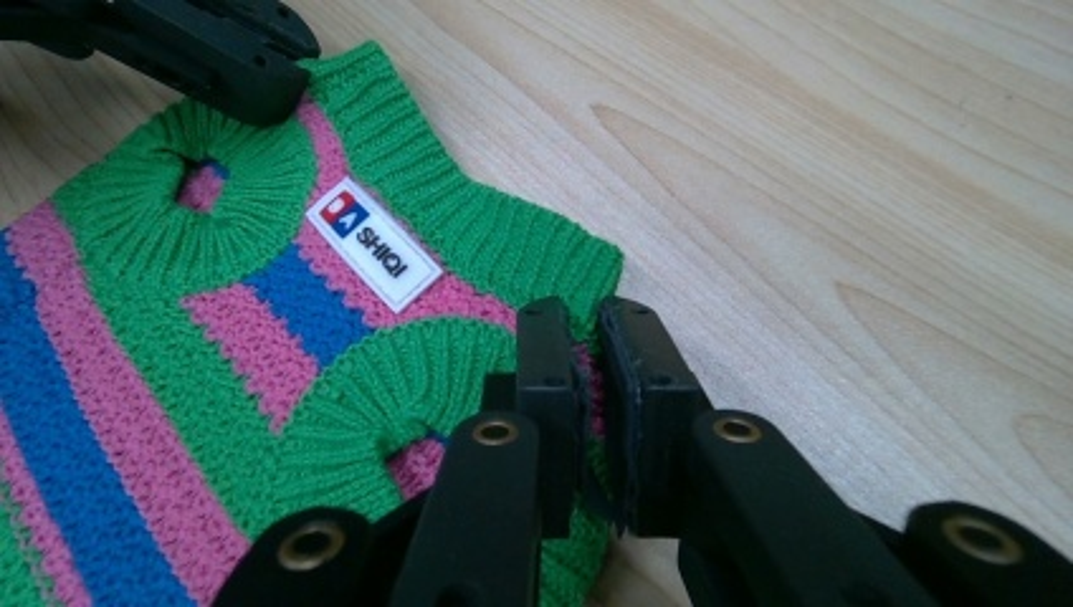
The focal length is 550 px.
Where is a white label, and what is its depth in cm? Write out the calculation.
Position in the image: (360, 228)
Opposite edges: (349, 266), (395, 222)
Apparent size = sqrt((395 - 349)**2 + (266 - 222)**2) = 64 px
Actual size ~ 1.3 cm
Depth = focal length * actual size / apparent size = 550 * 1.3 / 64 = 11.2 cm
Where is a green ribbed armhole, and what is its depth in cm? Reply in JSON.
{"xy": [527, 256], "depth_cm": 10.4}
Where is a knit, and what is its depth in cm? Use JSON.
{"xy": [229, 398], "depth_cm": 9.9}
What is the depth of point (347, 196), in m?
0.122
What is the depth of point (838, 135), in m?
0.136
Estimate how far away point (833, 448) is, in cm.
10.6
